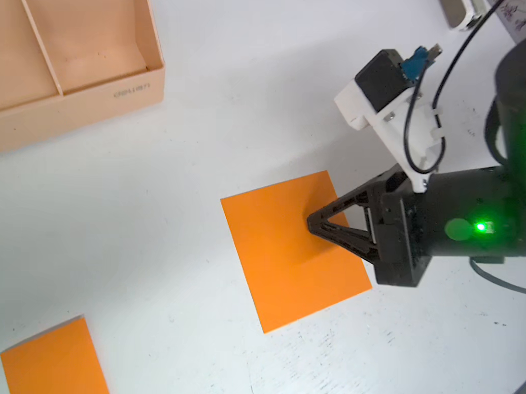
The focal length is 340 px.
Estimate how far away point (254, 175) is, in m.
0.329
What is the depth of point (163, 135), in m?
0.316
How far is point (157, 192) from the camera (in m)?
0.300
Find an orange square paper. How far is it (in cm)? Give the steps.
Position in the image: (304, 273)
Endpoints: (276, 184), (318, 310)
Span in pixels = sqrt((318 - 276)^2 + (310 - 184)^2) = 133 px
Actual span ≈ 11.7 cm
Distance = focal length * actual span / span in pixels = 340 * 11.7 / 133 = 29.9 cm
